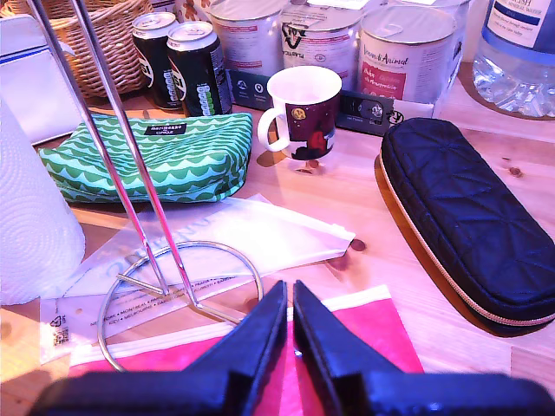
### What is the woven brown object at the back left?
A wicker basket

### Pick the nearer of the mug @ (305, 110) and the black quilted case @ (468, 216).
black quilted case

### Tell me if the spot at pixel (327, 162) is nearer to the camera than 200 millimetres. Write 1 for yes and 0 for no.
0

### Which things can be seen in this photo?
A mug, two dark drink cans, several large cans, a green pouch, a dark quilted case, a paper towel roll, a wire stand, a wicker basket, plastic bags and part of a big clear bottle.

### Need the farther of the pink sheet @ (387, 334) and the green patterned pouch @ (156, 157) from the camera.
green patterned pouch

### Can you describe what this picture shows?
A robot or hand-held gripper reaches over a cluttered wooden table holding pouches, plastic bags, a metal wire stand, a mug and various cans.

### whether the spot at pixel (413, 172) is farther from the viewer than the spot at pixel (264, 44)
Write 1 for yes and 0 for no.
0

